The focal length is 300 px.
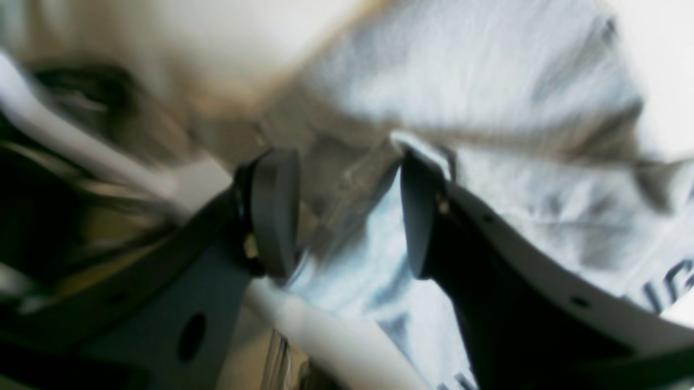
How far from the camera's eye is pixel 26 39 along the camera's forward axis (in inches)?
7.59

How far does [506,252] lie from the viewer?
6.6 centimetres

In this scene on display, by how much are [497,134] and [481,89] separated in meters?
0.026

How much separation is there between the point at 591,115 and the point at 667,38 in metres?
0.069

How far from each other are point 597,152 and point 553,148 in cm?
2.6

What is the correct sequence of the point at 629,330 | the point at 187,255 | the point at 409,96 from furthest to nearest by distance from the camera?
the point at 409,96 > the point at 187,255 > the point at 629,330

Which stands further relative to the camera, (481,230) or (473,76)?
(473,76)

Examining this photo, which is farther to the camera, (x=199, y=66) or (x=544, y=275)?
(x=199, y=66)

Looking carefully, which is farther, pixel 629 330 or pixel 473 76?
pixel 473 76

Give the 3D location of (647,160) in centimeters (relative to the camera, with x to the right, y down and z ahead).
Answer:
(18.0, -2.1, 17.6)

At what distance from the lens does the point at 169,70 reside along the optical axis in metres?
0.191

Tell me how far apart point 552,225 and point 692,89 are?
0.132 metres

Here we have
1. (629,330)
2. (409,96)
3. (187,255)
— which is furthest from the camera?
(409,96)

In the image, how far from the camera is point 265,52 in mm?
188

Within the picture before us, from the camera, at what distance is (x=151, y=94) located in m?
0.192

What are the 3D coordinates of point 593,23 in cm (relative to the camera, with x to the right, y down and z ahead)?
(14.7, -10.2, 17.4)

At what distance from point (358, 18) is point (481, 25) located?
7.3 centimetres

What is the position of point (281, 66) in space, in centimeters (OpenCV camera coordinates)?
(-4.2, -8.1, 18.7)

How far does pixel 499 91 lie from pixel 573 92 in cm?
5.4

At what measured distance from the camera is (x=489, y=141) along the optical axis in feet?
0.546

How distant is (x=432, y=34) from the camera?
17.6 centimetres

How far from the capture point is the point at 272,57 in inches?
7.39

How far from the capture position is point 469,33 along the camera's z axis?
17.6cm
